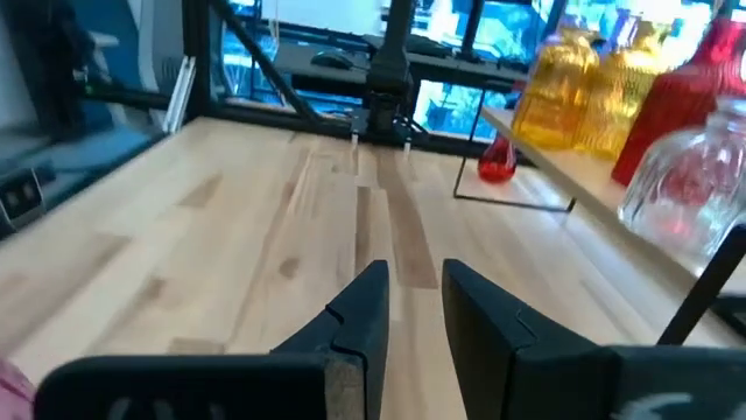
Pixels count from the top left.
which way to nudge the arm for the shelf leg @ 701,299, left or right
Answer: right
Compute the lateral displacement of the yellow vase @ 631,68 from the center of the fingertips. Use mm.
Answer: 223 right
How far ahead, along the approach direction, is the yellow vase @ 631,68 from the gripper fingers, in mm?
Answer: 281
Where is the shelf leg @ 701,299 vertically relative to where my hand is pointing, in the wrist camera image, in mm?
Answer: 49 down
how far up or down should you move the gripper, in its own frame, to line up on the yellow vase @ 631,68, in mm?
Answer: 57 up
By how much should the gripper move forward to bring its tips level with the shelf leg @ 701,299, in mm?
Answer: 61
